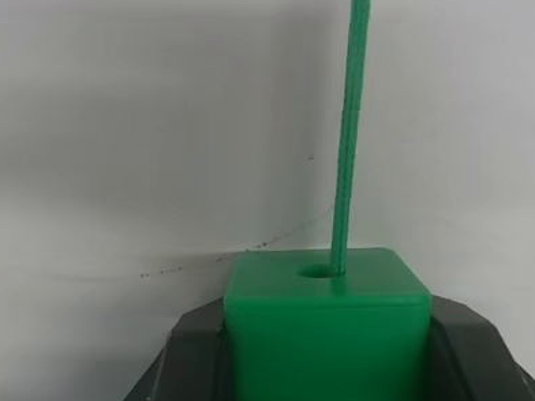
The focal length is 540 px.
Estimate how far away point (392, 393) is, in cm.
7.7
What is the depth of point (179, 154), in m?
0.092
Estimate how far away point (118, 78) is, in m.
0.088
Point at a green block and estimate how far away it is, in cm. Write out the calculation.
Pixel: (326, 345)
Opposite edges: (234, 362), (421, 362)
Size in the image = 421 - 234 = 187 px
Actual size ≈ 2.6 cm
Depth = focal length * actual size / size in the image = 540 * 2.6 / 187 = 7.5 cm
